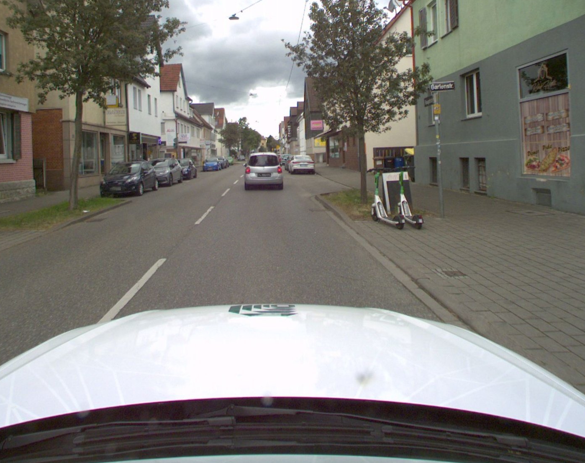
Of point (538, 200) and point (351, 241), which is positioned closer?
point (351, 241)

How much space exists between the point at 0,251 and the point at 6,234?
69.8 inches

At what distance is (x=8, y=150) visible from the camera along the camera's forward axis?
13.9 meters

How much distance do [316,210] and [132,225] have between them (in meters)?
4.81

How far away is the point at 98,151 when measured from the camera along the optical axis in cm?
2154

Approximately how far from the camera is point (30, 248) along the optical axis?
7.24 metres

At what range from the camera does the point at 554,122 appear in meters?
9.37

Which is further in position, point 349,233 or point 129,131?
point 129,131

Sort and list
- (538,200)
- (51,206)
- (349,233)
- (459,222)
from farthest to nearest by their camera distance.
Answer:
1. (51,206)
2. (538,200)
3. (459,222)
4. (349,233)

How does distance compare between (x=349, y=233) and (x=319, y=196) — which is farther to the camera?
(x=319, y=196)

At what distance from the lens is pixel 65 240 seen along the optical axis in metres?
7.89

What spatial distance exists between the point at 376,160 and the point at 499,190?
41.8 ft

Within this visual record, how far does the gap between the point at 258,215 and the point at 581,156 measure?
6.99m

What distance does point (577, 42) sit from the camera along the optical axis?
27.2ft

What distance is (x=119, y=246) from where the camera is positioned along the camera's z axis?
7.14m

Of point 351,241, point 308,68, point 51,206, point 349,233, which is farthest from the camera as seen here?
point 51,206

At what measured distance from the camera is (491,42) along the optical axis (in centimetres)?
1115

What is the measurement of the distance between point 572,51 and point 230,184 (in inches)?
613

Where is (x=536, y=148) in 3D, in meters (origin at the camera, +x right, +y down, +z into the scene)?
(5.83, -2.02, 10.15)

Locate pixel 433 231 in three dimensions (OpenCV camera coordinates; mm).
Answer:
(2578, -59, 7961)

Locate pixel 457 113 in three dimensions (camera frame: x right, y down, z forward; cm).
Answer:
(549, -391, 1368)

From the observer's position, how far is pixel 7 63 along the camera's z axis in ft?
43.4

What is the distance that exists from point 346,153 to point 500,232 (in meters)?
25.4
